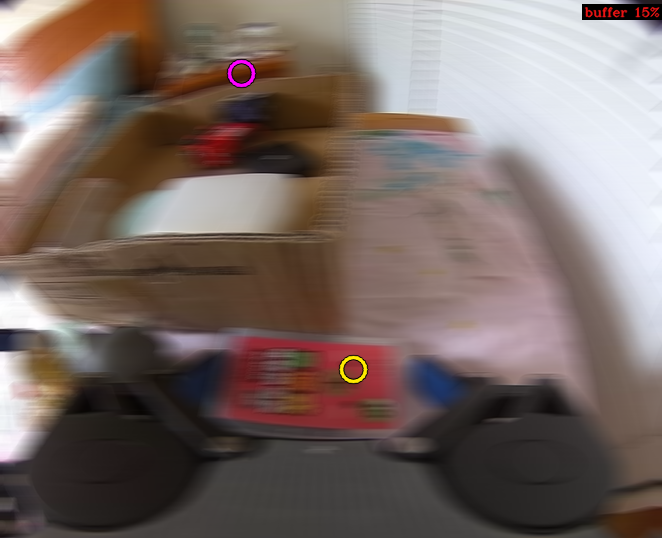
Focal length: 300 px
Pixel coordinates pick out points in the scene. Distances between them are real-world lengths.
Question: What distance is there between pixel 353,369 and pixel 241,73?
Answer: In the real scene, pixel 353,369 and pixel 241,73 are separated by 42.0 inches, point to point.

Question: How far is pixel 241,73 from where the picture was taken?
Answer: From the lens, pixel 241,73 is about 33.1 inches away.

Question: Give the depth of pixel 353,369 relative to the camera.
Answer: The estimated depth of pixel 353,369 from the camera is 5.0 inches.

